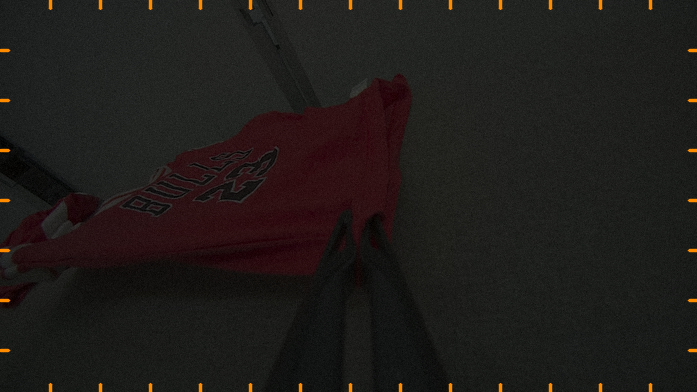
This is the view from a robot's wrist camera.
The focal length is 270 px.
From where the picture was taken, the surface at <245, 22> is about 57.2 centimetres away.
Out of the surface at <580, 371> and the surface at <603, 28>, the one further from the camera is the surface at <603, 28>.
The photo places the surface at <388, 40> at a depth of 57.4 centimetres.
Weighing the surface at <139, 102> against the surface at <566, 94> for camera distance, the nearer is the surface at <566, 94>.
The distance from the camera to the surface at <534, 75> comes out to 25.6 centimetres.
